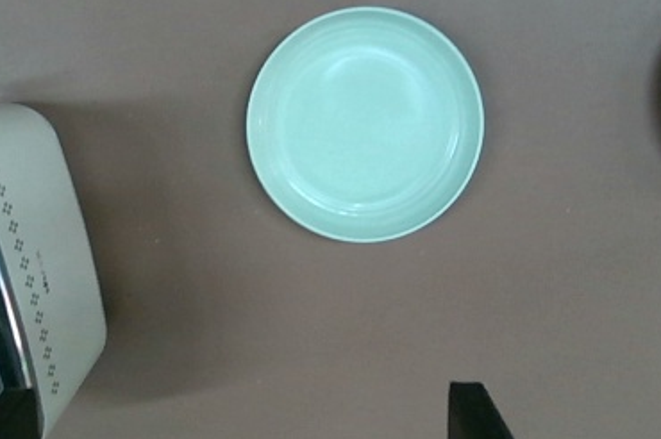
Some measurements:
1. State whether the plate at x=367, y=109 appears left or right of the gripper.
right
2. remaining gripper advance to the plate at x=367, y=109 in inches? No need to be exact.
17 inches
